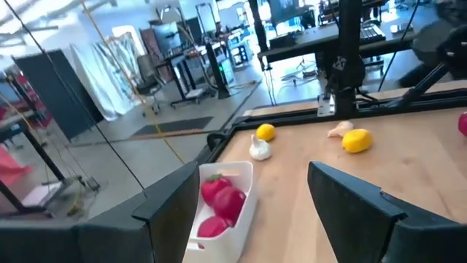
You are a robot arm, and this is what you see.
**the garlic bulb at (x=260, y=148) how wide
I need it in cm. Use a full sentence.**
Side to side, the width of the garlic bulb at (x=260, y=148) is about 5.3 centimetres.

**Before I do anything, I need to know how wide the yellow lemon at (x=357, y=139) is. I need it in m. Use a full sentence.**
Measured across, the yellow lemon at (x=357, y=139) comes to 0.065 metres.

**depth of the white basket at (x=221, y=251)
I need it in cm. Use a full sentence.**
Along the camera's viewing axis, the white basket at (x=221, y=251) is 36.0 centimetres out.

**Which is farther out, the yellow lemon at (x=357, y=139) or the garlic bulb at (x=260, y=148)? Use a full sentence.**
Comparing the yellow lemon at (x=357, y=139) with the garlic bulb at (x=260, y=148), the object at greater depth is the garlic bulb.

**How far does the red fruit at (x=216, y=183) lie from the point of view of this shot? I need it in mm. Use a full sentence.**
The red fruit at (x=216, y=183) is at a depth of 497 millimetres.

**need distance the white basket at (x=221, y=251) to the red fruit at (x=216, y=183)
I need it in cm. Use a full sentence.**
Measured point to point, the white basket at (x=221, y=251) and the red fruit at (x=216, y=183) are 15.8 centimetres apart.

